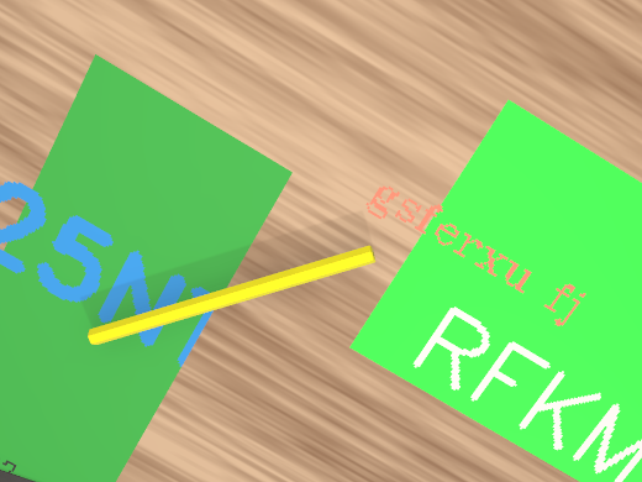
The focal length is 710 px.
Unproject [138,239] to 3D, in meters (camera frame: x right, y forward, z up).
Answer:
(-0.045, 0.180, 0.000)

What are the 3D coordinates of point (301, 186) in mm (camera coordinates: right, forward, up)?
(-5, 172, 13)

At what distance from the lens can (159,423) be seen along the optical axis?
0.192 meters

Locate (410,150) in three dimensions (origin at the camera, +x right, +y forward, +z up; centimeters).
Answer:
(2.1, 16.7, 2.1)

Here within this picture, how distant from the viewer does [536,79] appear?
15.9 centimetres

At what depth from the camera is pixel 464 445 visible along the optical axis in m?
0.183

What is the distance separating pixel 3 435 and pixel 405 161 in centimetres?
13.3

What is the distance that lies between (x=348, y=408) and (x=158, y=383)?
0.166ft

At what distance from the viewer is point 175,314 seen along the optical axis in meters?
0.179

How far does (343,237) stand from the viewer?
0.174 meters

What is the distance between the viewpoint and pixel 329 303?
0.178 meters

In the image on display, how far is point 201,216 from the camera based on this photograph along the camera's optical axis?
177 millimetres

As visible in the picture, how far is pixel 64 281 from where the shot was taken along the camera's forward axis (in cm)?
18.5

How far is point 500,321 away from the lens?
0.174 m
